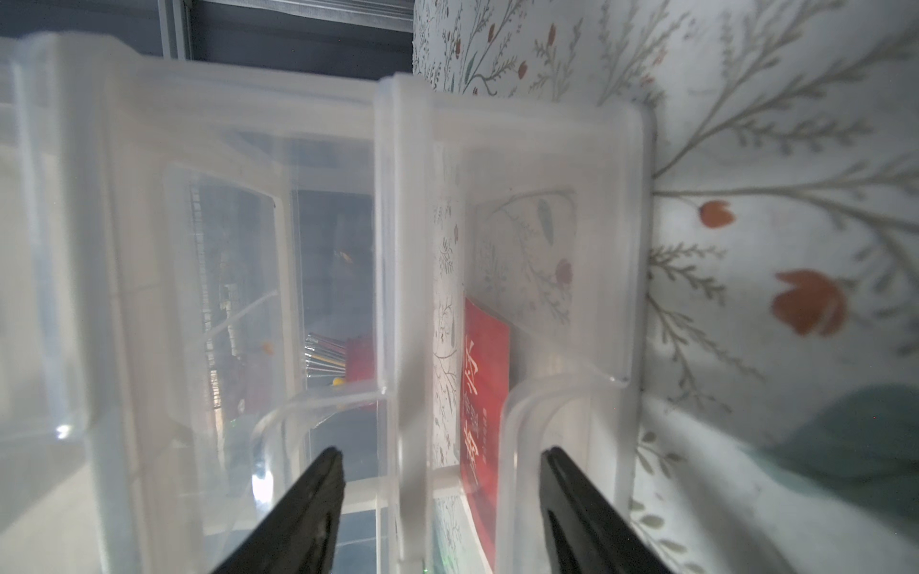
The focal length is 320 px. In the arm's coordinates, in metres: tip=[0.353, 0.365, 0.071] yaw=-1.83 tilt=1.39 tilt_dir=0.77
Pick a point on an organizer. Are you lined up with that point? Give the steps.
Organizer: at (151, 220)
Going straight down, the gripper lands at: (448, 466)
Offset right in the picture ≈ 0.002 m
Offset up in the picture ≈ 0.064 m
Picture right, in the arm's axes = (cos(yaw), sin(yaw)) = (cos(-1.83), sin(-1.83)) = (-0.256, -0.967)
Picture up, in the arm's axes = (-sin(yaw), cos(yaw)) = (0.967, -0.256)
Move = offset right * picture right + offset up * picture up = 0.002 * (-0.256, -0.967) + 0.064 * (0.967, -0.256) = (0.061, -0.018) m
New position = tip + move = (0.353, 0.365) + (0.061, -0.018) = (0.414, 0.347) m
Length of the move = sqrt(0.061^2 + (-0.018)^2) = 0.064 m
Lined up (within 0.02 m)? 0.064 >= 0.02, so no
